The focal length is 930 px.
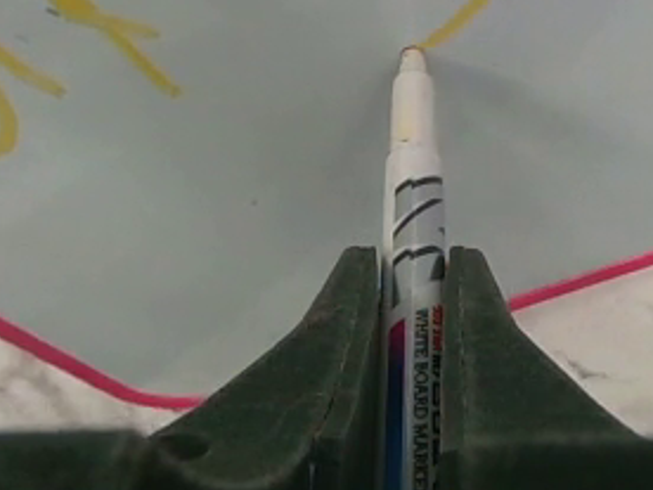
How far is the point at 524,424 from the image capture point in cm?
8.0

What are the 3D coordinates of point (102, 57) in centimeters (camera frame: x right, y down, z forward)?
(-4.0, -3.4, 17.1)

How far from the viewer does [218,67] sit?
0.574 ft

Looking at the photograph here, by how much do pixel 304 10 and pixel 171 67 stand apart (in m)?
0.028

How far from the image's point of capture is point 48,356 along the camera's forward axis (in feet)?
0.869

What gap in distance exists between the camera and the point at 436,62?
0.578ft

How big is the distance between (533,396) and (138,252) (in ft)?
0.504

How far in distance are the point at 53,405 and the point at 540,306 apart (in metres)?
0.175

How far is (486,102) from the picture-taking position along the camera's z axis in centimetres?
18.7

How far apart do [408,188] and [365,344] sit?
0.052m

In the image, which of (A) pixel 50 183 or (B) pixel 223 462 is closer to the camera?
(B) pixel 223 462

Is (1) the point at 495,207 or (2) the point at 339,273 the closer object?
(2) the point at 339,273

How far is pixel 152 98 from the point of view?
0.181m

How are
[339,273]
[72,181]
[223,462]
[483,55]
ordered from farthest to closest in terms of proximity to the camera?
[72,181]
[483,55]
[339,273]
[223,462]

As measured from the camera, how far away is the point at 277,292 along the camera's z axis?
245 millimetres

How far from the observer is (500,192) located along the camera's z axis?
0.214 m

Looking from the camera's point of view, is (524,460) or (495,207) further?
(495,207)

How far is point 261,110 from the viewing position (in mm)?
185

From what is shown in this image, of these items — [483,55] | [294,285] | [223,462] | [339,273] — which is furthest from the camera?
[294,285]

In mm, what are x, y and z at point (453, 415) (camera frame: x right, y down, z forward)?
(11, 15, 83)

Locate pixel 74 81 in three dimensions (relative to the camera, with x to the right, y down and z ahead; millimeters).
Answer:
(-46, -30, 177)

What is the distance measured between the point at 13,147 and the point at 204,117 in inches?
1.51

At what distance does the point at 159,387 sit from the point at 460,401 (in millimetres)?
211
